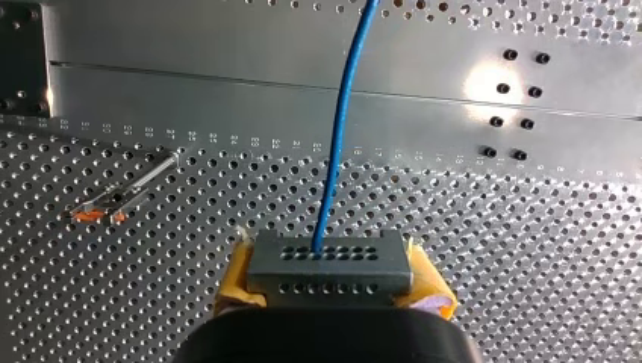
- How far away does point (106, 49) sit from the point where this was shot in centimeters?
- 41 cm.
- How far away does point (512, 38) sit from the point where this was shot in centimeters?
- 41 cm.
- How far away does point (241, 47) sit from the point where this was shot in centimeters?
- 41 cm.
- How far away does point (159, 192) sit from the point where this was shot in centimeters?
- 45 cm.
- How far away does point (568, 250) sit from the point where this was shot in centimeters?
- 48 cm.
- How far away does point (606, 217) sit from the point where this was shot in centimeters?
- 47 cm.
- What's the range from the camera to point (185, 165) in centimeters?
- 45 cm.
